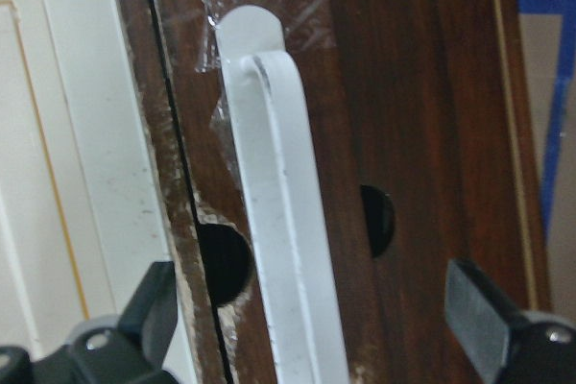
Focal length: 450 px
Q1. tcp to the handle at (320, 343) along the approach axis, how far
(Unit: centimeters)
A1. 0.8

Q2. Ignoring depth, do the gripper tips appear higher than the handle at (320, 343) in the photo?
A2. yes

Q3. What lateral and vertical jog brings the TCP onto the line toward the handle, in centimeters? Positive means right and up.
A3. (+0.5, -3.8)

